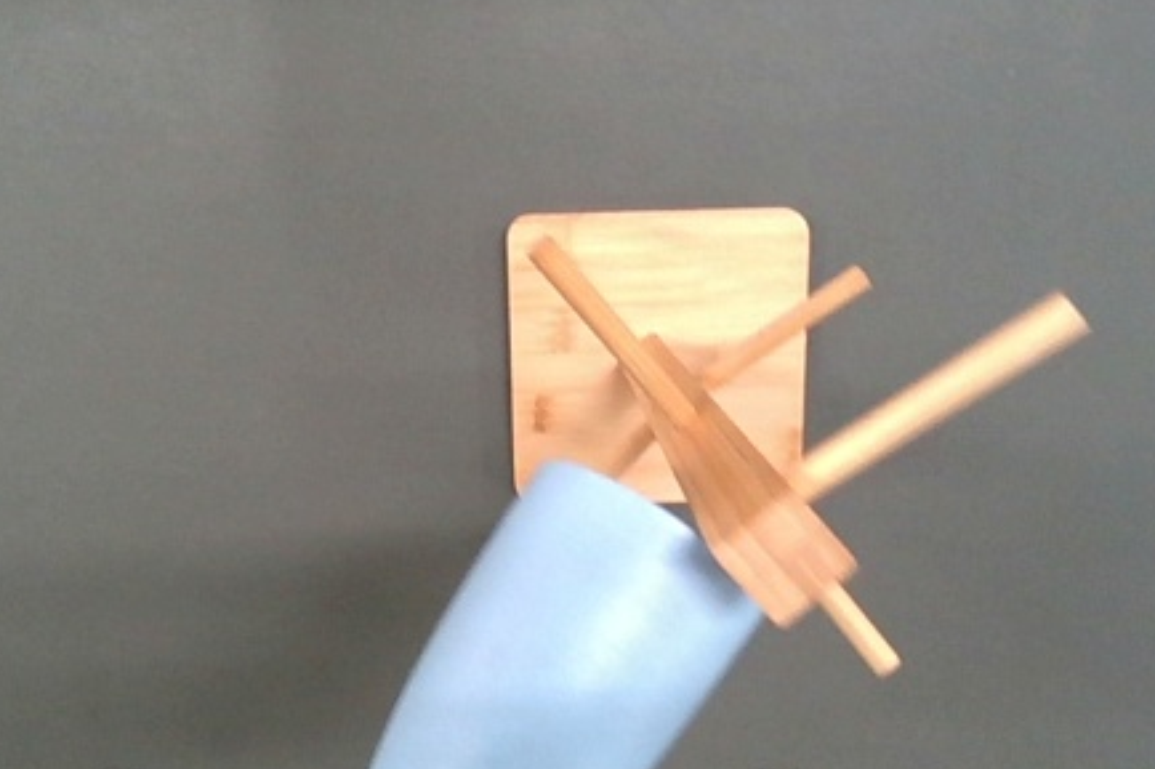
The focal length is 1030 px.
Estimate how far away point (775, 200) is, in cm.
55.1
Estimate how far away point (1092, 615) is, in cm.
59.2
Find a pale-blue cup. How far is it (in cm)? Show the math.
Location: (589, 629)
Edge pixels: (447, 610), (656, 766)
Size in the image = √((656 − 447)² + (766 − 610)²) = 261 px
True size ≈ 7.0 cm
Depth = focal length × true size ÷ size in the image = 1030 × 7.0 ÷ 261 = 27.6 cm
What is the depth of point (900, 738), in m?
0.612
